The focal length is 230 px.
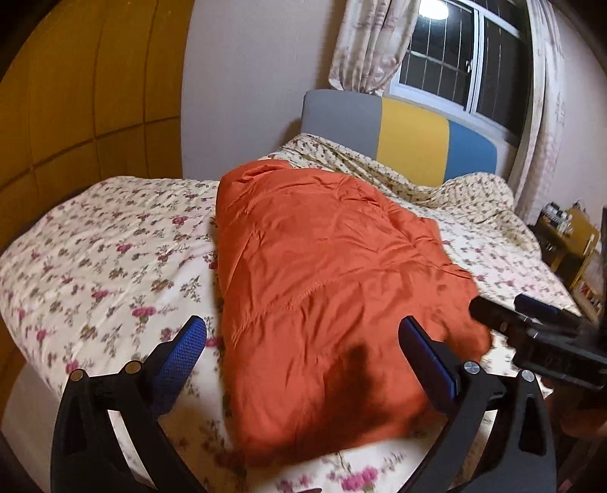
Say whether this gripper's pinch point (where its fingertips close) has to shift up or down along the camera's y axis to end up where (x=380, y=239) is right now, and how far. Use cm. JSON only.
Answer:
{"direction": "up", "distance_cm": 4.7}

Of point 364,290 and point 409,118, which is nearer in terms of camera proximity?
point 364,290

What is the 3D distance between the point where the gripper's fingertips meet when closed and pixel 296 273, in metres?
0.044

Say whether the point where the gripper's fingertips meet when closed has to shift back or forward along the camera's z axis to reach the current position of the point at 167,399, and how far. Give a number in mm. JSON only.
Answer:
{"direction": "back", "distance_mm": 68}

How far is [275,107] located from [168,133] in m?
0.747

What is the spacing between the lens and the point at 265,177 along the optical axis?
10.82 inches

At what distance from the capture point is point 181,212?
1.340 ft

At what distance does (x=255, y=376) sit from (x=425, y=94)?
1.642 metres

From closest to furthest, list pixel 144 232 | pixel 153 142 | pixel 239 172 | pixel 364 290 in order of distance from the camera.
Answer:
pixel 364 290 < pixel 239 172 < pixel 144 232 < pixel 153 142

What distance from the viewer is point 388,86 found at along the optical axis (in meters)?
1.045

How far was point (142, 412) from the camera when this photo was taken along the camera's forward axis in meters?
0.042

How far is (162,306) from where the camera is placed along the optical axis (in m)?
0.227

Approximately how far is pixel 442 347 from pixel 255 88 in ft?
5.119

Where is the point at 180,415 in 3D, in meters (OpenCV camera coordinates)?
(-0.102, 0.133, 0.138)

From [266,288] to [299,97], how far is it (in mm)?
1385

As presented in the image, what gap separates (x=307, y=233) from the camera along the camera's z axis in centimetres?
19.8

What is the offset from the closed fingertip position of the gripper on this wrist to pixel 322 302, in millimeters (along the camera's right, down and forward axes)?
(13, -3, 19)

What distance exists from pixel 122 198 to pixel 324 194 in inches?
20.87

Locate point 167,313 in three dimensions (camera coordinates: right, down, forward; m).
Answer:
(-0.149, 0.066, 0.221)

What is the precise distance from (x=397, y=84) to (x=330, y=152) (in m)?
0.746

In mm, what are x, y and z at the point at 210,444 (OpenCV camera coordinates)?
(-72, 147, 125)

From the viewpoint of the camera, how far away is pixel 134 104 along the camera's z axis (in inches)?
32.86

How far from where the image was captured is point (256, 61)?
1053 millimetres

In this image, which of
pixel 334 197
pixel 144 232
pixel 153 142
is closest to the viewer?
pixel 334 197

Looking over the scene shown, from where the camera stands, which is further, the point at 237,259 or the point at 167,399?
the point at 237,259

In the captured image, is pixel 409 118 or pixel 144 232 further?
pixel 409 118

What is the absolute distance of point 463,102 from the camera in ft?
3.473
